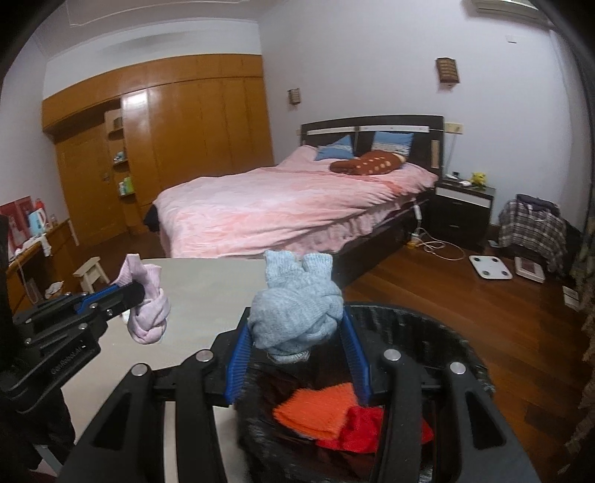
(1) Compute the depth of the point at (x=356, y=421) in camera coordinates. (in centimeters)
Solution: 28.5 centimeters
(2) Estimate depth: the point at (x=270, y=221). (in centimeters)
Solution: 91.5 centimeters
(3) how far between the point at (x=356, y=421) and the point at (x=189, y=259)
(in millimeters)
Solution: 610 millimeters
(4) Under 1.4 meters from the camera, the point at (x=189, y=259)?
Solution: yes
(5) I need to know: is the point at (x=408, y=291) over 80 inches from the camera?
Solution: no
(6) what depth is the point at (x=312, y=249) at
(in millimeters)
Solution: 1048 millimeters
